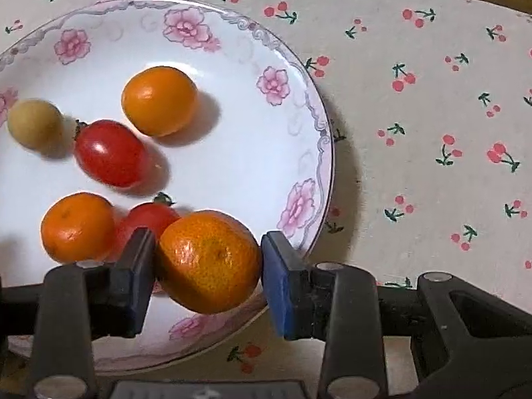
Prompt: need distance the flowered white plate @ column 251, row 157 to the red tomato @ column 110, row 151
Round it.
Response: 0.06 meters.

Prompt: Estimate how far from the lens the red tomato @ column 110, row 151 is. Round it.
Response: 0.22 meters.

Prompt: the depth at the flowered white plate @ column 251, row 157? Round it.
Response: 0.23 meters.

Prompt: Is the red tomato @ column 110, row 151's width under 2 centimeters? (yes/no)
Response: No.

